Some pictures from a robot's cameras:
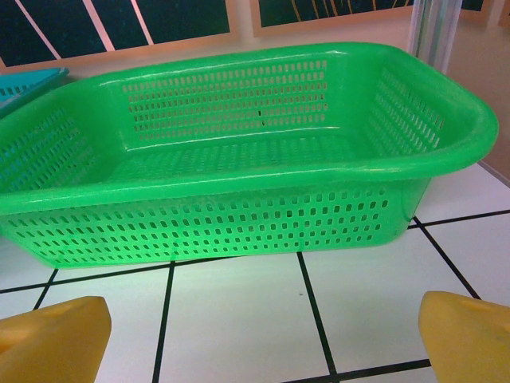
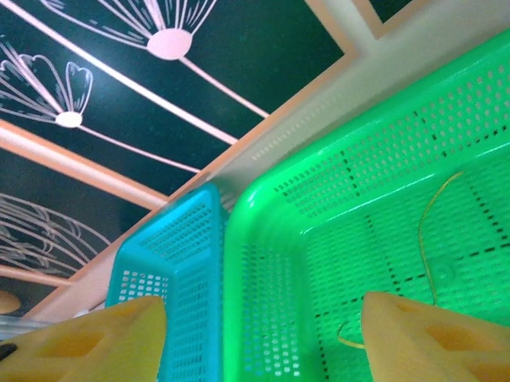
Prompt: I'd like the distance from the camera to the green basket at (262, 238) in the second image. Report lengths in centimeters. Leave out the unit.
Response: 37.3

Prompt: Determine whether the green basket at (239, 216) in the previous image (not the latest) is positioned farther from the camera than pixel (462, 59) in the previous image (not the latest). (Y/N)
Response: N

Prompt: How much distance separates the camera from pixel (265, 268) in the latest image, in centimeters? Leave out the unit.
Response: 35.9

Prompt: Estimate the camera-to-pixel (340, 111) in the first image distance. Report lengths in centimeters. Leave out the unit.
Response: 37.2

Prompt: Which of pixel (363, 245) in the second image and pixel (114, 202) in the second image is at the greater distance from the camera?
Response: pixel (114, 202) in the second image

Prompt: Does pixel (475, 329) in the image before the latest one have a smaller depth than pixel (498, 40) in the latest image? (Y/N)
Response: Y

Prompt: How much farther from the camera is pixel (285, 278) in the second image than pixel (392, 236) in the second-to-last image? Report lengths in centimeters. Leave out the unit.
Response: 14.0

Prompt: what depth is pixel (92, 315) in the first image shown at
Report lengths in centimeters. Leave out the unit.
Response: 8.6

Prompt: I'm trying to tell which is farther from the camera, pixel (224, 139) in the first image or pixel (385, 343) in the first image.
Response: pixel (224, 139) in the first image

